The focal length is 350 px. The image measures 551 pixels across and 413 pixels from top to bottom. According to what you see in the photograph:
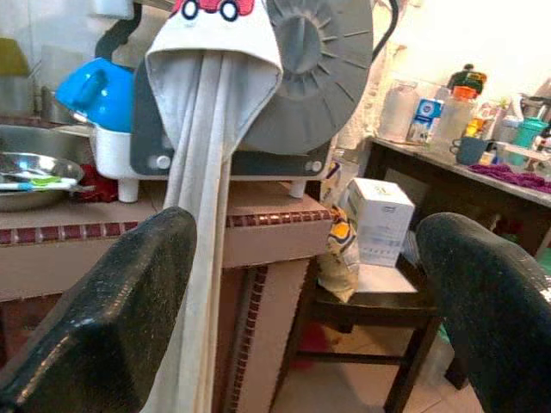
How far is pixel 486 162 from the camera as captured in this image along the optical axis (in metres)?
1.172

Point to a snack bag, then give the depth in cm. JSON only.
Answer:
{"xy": [337, 249], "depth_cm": 82.6}

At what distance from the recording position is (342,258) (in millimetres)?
826

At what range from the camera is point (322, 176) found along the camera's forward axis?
545 mm

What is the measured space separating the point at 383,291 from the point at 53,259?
0.744m

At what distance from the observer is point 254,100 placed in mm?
369

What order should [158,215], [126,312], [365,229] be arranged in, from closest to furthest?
[126,312], [158,215], [365,229]

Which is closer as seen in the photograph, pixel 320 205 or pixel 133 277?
pixel 133 277

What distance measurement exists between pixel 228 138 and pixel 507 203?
3.151 feet

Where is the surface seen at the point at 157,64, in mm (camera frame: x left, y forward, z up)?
(118, 345, 138)

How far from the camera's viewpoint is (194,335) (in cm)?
42.1

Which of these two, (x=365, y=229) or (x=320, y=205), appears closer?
(x=320, y=205)

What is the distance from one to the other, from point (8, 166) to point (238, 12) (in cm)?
33.8

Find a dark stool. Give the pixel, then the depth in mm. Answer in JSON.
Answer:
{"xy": [370, 311], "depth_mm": 814}

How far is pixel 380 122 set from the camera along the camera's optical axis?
1.384 meters

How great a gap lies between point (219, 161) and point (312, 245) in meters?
0.248

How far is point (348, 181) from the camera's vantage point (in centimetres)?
97.5

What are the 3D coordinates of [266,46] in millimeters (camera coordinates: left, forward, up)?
(9, 334, 150)

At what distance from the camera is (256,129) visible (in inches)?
15.53
